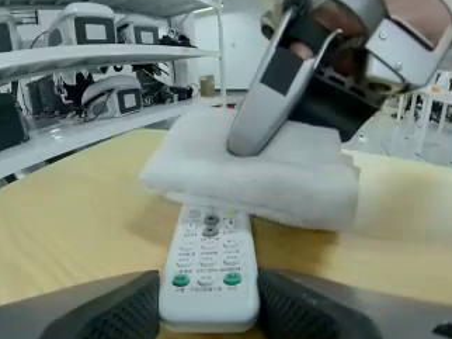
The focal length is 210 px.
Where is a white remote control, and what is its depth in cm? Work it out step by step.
Location: (211, 267)
Edges: (164, 267), (257, 267)
Size in the image = 257 - 164 = 93 px
Real size ≈ 4.5 cm
Depth = focal length × real size / size in the image = 210 × 4.5 / 93 = 10.2 cm
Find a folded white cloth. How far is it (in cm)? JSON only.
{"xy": [256, 175], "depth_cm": 13.4}
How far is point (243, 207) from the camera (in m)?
0.138
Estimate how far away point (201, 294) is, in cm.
8.5
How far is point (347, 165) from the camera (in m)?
0.123
